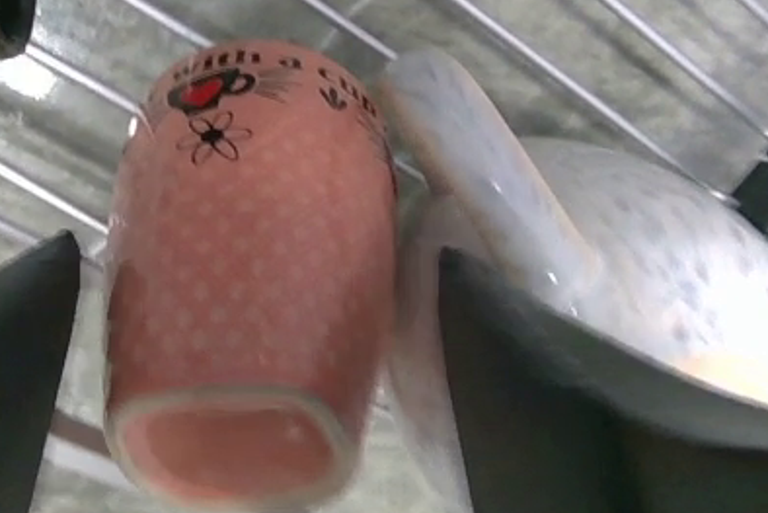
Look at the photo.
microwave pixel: Not in view
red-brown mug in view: Yes
